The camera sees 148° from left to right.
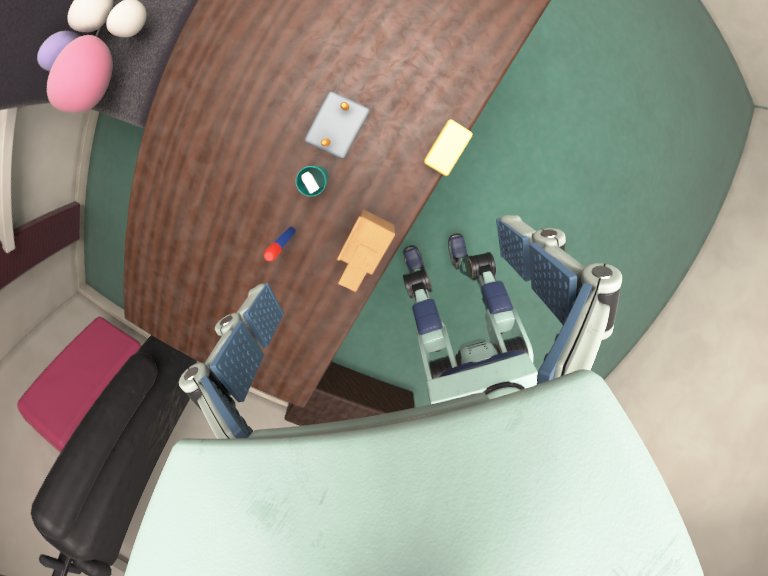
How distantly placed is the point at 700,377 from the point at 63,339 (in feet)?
15.505

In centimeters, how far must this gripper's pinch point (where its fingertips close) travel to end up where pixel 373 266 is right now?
55.3

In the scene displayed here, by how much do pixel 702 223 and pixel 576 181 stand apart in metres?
1.599

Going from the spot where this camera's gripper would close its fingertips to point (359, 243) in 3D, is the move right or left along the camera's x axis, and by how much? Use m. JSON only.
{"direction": "left", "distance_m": 0.057}

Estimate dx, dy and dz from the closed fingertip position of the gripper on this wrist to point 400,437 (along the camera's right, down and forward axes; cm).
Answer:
(0.3, 3.5, -12.7)

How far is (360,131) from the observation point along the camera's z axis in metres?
0.643

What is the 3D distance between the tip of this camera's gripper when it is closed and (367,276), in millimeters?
657

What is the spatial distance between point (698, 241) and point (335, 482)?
10.220 ft

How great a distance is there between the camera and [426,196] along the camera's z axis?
2.368 feet

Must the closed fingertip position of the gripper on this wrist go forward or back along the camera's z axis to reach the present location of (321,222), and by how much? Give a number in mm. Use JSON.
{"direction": "forward", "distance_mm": 580}

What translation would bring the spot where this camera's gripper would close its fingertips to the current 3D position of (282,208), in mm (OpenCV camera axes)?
(-264, -196, 558)

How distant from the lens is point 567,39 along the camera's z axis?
0.983 meters

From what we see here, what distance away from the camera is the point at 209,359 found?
0.117 metres

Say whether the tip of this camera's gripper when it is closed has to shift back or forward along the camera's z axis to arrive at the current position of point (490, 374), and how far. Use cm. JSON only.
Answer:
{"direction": "forward", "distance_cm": 50.0}

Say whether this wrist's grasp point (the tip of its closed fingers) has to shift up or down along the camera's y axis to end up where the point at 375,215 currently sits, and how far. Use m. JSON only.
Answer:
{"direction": "up", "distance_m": 0.172}

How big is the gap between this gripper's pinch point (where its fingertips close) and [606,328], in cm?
12.0

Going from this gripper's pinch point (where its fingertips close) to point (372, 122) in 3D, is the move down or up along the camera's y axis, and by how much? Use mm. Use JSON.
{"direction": "up", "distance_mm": 382}

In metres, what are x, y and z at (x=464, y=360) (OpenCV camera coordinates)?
(0.239, 0.215, 0.844)

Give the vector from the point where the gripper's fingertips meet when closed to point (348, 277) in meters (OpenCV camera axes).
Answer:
(-0.087, -0.015, 0.562)

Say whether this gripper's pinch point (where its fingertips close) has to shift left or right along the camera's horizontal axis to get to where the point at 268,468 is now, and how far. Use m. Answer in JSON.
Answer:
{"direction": "left", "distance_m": 0.019}
